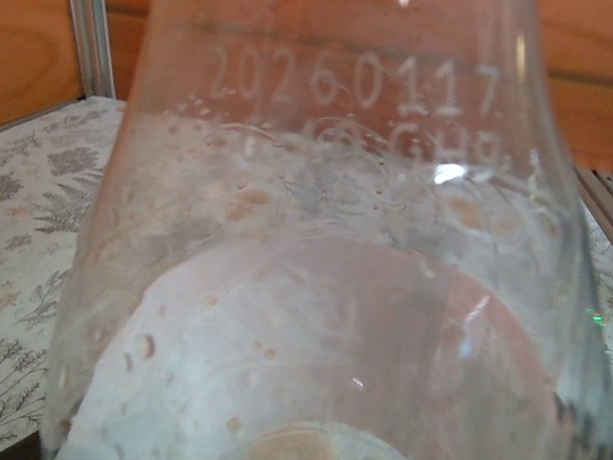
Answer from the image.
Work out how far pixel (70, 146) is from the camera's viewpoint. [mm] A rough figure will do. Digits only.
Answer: 518
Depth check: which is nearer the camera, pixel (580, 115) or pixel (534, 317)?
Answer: pixel (534, 317)
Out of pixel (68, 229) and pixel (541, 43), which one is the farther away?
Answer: pixel (541, 43)
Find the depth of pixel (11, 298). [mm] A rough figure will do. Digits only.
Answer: 303
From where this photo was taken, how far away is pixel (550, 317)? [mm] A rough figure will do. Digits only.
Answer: 341
